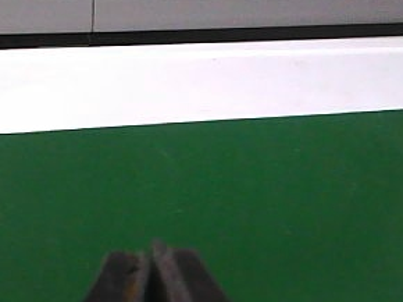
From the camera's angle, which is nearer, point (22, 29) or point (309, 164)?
point (309, 164)

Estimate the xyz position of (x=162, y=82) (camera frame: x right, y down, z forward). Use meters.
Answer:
(-0.033, -0.056, 0.559)

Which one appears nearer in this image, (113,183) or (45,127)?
(113,183)

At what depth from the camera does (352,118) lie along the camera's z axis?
44.5 cm

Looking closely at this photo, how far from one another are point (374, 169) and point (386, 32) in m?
0.278

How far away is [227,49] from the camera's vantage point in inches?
23.77

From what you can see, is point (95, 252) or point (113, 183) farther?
point (113, 183)

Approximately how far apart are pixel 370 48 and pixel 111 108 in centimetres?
25.3

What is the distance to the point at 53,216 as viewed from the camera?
1.168ft

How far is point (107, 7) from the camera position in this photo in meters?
0.568

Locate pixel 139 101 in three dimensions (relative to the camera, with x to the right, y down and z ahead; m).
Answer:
(-0.049, -0.040, 0.539)

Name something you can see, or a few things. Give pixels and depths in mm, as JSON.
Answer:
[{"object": "white table", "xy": [118, 81], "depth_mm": 553}]

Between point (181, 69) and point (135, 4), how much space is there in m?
0.067

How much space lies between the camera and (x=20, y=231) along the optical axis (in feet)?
1.136

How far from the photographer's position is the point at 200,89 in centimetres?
55.9

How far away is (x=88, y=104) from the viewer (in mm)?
527

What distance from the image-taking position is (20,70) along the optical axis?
21.53 inches

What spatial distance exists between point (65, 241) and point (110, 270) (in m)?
0.248
